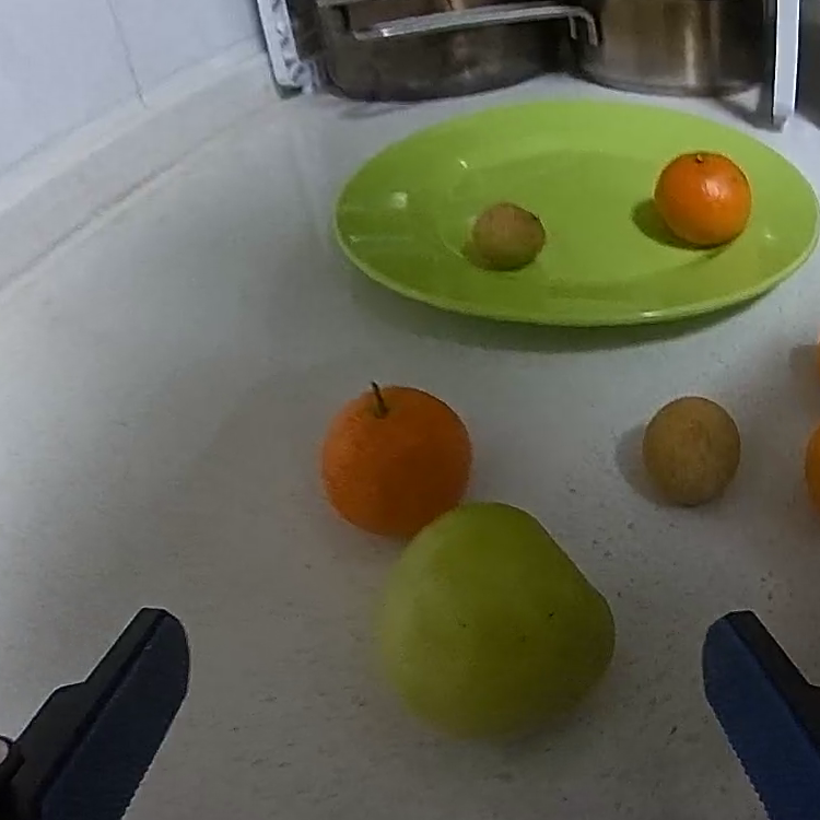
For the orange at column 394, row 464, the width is 3.9 centimeters.
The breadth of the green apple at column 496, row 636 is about 4.2 centimeters.
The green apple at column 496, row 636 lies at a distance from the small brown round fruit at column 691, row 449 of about 8.2 centimeters.
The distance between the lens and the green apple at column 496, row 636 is 11.6 centimeters.
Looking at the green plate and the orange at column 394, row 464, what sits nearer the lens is the orange.
